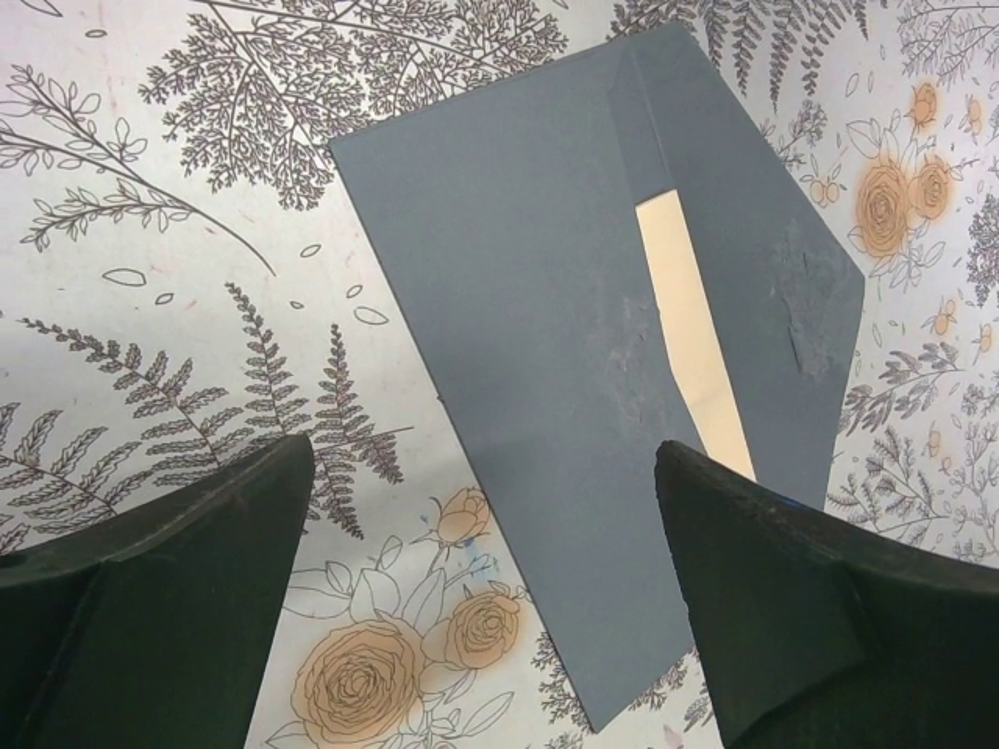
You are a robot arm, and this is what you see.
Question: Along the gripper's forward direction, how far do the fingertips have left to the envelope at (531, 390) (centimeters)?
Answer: Approximately 4.1 centimeters.

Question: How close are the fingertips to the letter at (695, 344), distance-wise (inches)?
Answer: Something like 4.4 inches.

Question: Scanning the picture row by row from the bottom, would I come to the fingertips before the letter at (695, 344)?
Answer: Yes.

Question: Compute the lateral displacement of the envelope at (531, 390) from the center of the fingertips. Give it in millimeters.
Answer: It comes to 15 millimeters to the right.

